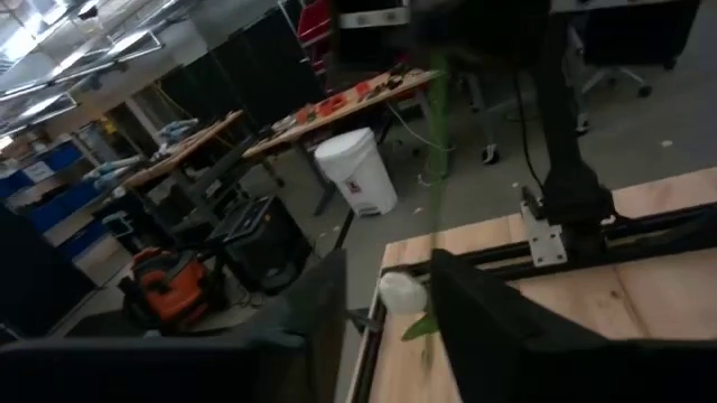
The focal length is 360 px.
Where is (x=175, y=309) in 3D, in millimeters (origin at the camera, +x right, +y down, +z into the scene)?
(-1275, 719, 2477)

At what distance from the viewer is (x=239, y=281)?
8.592 feet

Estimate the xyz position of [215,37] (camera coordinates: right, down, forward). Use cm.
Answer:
(-176.1, -203.3, 437.0)

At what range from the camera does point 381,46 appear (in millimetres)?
236

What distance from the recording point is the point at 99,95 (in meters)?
4.588

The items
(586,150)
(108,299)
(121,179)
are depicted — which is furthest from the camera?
(108,299)

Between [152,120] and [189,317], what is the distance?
9.881ft

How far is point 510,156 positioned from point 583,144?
453 mm

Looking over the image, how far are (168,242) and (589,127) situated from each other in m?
3.732

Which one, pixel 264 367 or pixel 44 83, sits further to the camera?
pixel 44 83

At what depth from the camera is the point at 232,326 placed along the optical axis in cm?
242.2

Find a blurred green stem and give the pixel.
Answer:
[436,123]

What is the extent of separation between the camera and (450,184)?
2.651 meters

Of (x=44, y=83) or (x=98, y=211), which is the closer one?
(x=98, y=211)

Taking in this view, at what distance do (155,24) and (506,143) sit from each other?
4482 millimetres

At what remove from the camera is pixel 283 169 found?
4.764 m

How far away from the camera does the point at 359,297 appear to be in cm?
210.8

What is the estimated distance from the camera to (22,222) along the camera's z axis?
363.0cm
